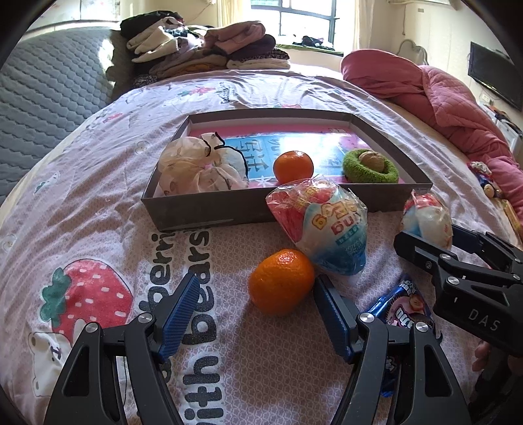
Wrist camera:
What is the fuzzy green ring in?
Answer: The dark-rimmed tray
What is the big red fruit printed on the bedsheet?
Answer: It is a strawberry.
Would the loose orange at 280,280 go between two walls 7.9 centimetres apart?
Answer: Yes
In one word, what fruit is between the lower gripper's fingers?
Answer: Orange
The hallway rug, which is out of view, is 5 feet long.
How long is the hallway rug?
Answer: 5 feet
